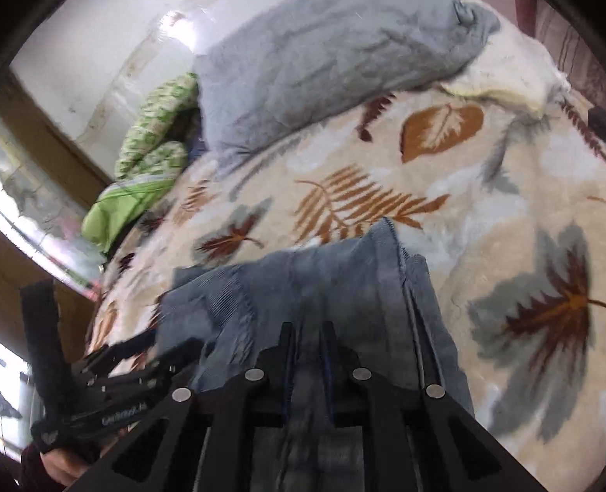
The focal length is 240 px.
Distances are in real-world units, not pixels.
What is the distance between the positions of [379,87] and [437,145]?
18.1 cm

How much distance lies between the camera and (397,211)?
196 millimetres

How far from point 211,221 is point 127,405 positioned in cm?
32.1

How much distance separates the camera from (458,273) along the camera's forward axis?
135 mm

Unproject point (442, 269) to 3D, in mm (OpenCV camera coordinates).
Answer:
(99, 15, 148)

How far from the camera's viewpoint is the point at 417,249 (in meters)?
0.164

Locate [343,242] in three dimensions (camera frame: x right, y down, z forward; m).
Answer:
(0.024, -0.002, 0.141)

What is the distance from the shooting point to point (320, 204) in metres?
0.264

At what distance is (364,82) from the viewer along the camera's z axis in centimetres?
31.7

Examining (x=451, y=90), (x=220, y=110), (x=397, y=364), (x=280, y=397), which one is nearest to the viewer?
(x=280, y=397)

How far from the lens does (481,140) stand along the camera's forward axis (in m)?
0.203

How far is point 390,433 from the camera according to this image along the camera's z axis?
46 mm

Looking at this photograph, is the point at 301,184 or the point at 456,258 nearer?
the point at 456,258

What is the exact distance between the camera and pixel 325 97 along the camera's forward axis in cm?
34.8

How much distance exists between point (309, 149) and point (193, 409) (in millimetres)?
362

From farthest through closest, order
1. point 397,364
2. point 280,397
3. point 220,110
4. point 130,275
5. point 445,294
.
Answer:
point 130,275 → point 220,110 → point 445,294 → point 397,364 → point 280,397

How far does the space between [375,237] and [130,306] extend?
425 millimetres

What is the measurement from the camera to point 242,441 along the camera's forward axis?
4.5cm

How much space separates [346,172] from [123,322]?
18.35 inches

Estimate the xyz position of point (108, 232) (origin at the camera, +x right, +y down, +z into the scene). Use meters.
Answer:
(-0.608, -0.059, 0.566)

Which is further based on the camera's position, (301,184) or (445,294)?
(301,184)

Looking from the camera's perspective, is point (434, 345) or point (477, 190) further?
point (477, 190)

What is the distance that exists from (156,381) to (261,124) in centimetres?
42.2
